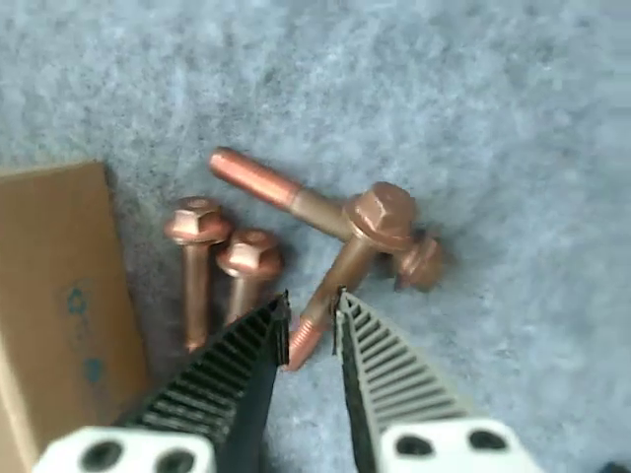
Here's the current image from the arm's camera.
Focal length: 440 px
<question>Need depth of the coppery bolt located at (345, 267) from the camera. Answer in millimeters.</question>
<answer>120 millimetres</answer>
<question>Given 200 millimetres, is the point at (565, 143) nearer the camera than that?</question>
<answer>yes</answer>
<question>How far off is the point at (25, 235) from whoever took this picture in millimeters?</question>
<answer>113 millimetres</answer>
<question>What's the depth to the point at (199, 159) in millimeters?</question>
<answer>139 millimetres</answer>
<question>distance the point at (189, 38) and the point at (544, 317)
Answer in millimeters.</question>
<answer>132 millimetres</answer>
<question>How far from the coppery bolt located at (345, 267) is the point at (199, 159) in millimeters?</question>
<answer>58 millimetres</answer>
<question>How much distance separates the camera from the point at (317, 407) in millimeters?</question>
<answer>159 millimetres</answer>
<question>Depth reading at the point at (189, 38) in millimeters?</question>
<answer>128 millimetres</answer>
